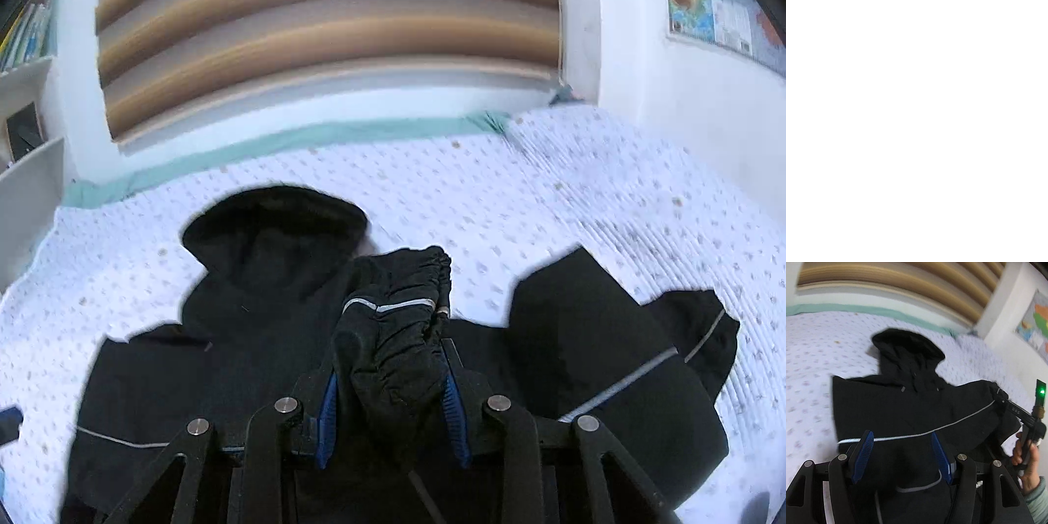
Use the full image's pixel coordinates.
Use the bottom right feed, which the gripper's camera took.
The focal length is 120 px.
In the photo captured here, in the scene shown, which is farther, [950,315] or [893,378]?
[950,315]

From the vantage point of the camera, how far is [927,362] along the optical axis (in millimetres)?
459

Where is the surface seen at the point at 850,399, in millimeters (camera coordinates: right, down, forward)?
(-133, 12, 226)

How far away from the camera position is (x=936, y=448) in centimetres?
9.7

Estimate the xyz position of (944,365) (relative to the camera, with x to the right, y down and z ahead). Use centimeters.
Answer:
(13.0, -13.1, 56.5)

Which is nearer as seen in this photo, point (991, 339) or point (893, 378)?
point (893, 378)

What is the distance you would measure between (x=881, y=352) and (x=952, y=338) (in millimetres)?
691

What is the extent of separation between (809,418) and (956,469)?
0.263m

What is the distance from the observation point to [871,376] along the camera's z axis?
11.52 inches

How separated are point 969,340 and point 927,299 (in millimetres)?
418

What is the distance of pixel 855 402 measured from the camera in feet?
0.742

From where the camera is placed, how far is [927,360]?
46.5 cm

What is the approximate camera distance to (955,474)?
0.209 feet

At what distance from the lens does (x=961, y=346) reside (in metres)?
0.831

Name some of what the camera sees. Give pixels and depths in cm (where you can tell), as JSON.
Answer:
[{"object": "map", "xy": [1047, 328]}, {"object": "wooden slatted headboard", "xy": [890, 284]}, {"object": "black hooded jacket", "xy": [898, 407], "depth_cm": 26.9}, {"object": "bedsheet", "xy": [789, 375]}]

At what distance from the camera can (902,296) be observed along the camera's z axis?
0.608m

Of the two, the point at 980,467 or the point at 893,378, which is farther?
the point at 893,378

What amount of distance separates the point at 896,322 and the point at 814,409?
0.644 metres
